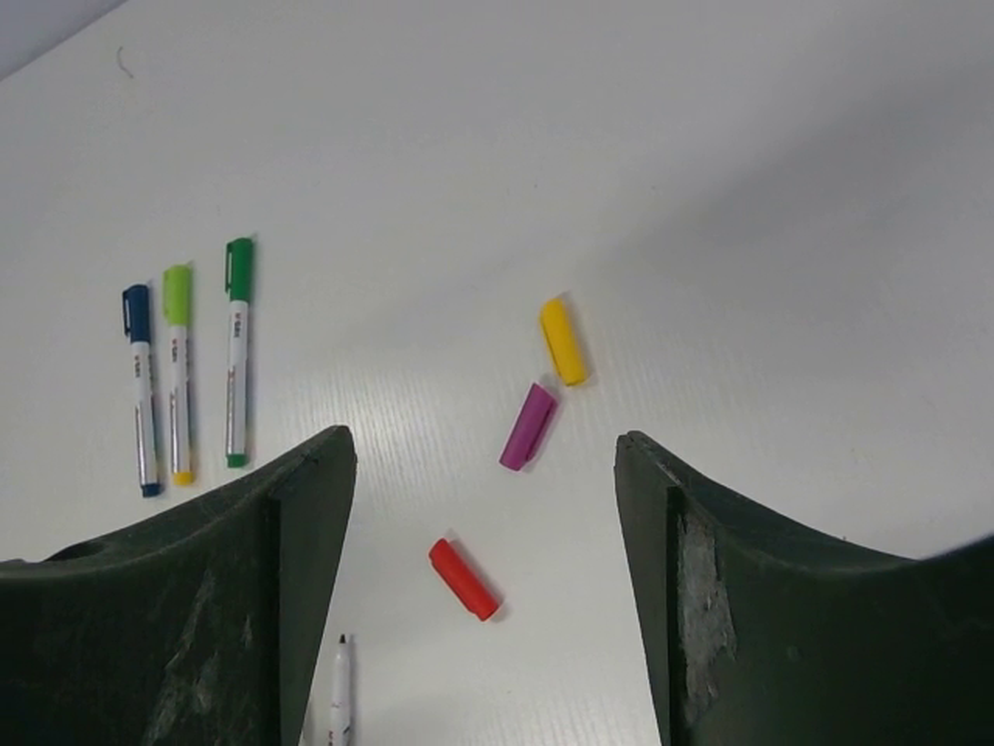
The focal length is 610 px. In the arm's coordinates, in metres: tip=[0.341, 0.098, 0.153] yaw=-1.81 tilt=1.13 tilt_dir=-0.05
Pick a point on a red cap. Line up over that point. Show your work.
Red cap: at (451, 566)
Where the gripper would land: (618, 465)
Error right in the picture ≈ -0.079 m
Error up in the picture ≈ -0.046 m
Picture right, in the arm's axes = (cos(yaw), sin(yaw)) = (cos(-1.81), sin(-1.81)) = (-0.237, -0.972)
Picture up, in the arm's axes = (-sin(yaw), cos(yaw)) = (0.972, -0.237)
Move = error right · picture right + error up · picture up = -0.079 · (-0.237, -0.972) + (-0.046) · (0.972, -0.237) = (-0.026, 0.088) m
Target = tip + move = (0.341, 0.098) + (-0.026, 0.088) = (0.315, 0.186) m
Length of the move = √((-0.026)² + 0.088²) = 0.092 m
Lined up already (within 0.02 m)? 0.092 ≥ 0.02, so no
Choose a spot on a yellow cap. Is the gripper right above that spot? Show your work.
Yellow cap: at (567, 358)
Where the gripper would land: (618, 465)
Error right in the picture ≈ -0.021 m
Error up in the picture ≈ 0.051 m
Picture right, in the arm's axes = (cos(yaw), sin(yaw)) = (cos(-1.81), sin(-1.81)) = (-0.237, -0.972)
Picture up, in the arm's axes = (-sin(yaw), cos(yaw)) = (0.972, -0.237)
Move = error right · picture right + error up · picture up = -0.021 · (-0.237, -0.972) + 0.051 · (0.972, -0.237) = (0.055, 0.008) m
Target = tip + move = (0.341, 0.098) + (0.055, 0.008) = (0.396, 0.106) m
Length of the move = √(0.055² + 0.008²) = 0.056 m
Lined up (within 0.02 m)? 0.056 ≥ 0.02, so no
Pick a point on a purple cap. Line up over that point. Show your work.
Purple cap: at (539, 403)
Where the gripper would land: (618, 465)
Error right in the picture ≈ -0.034 m
Error up in the picture ≈ 0.030 m
Picture right, in the arm's axes = (cos(yaw), sin(yaw)) = (cos(-1.81), sin(-1.81)) = (-0.237, -0.972)
Picture up, in the arm's axes = (-sin(yaw), cos(yaw)) = (0.972, -0.237)
Move = error right · picture right + error up · picture up = -0.034 · (-0.237, -0.972) + 0.030 · (0.972, -0.237) = (0.037, 0.026) m
Target = tip + move = (0.341, 0.098) + (0.037, 0.026) = (0.378, 0.124) m
Length of the move = √(0.037² + 0.026²) = 0.045 m
Lined up already (within 0.02 m)? 0.045 ≥ 0.02, so no
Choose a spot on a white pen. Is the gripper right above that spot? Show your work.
White pen: at (339, 676)
Where the gripper would land: (618, 465)
Error right in the picture ≈ -0.141 m
Error up in the picture ≈ -0.102 m
Picture right, in the arm's axes = (cos(yaw), sin(yaw)) = (cos(-1.81), sin(-1.81)) = (-0.237, -0.972)
Picture up, in the arm's axes = (-sin(yaw), cos(yaw)) = (0.972, -0.237)
Move = error right · picture right + error up · picture up = -0.141 · (-0.237, -0.972) + (-0.102) · (0.972, -0.237) = (-0.066, 0.161) m
Target = tip + move = (0.341, 0.098) + (-0.066, 0.161) = (0.275, 0.259) m
Length of the move = √((-0.066)² + 0.161²) = 0.174 m
Lined up (within 0.02 m)? 0.174 ≥ 0.02, so no
